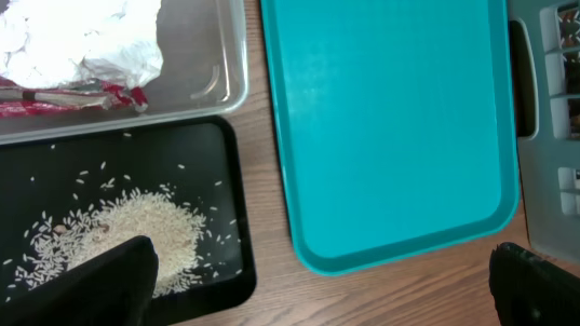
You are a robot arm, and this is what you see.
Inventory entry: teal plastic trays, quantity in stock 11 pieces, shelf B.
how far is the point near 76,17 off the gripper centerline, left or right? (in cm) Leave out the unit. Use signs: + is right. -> -20.2
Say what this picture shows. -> It shows a black tray of pale grains, a clear container with a crumpled silvery item, an empty teal tray and part of a grey basket on a wood-grain surface.
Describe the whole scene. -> Several trays and containers sit on a brown wood-grain surface. A black tray holds a pile of pale, rice-like grains, a clear container above it holds something silvery and crumpled with a red edge, and a teal tray lies empty to their right. Part of a grey plastic basket with openings shows at the right edge, and dark gripper fingers show in the lower corners.
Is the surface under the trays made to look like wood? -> Yes, it has a wood grain.
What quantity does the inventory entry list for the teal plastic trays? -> 11 pieces
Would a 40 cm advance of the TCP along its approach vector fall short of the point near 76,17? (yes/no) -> No.
